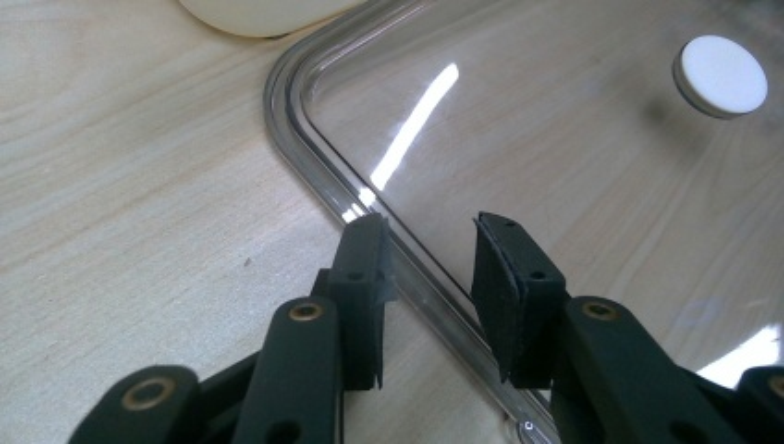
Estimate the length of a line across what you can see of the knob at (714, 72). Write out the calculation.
Physical size ≈ 3.8 cm
Endpoints: (686, 44), (751, 109)
Size in the image = sqrt((751 - 686)^2 + (109 - 44)^2) = 92 px
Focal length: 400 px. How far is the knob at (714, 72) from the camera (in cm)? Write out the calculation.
Depth = focal length * physical size / size in the image = 400 * 3.8 / 92 = 16.5 cm
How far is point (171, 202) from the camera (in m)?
0.109
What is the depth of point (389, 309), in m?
0.111
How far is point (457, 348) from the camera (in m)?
0.112
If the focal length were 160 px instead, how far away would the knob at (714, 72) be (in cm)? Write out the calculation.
Depth = focal length * physical size / size in the image = 160 * 3.8 / 92 = 6.6 cm
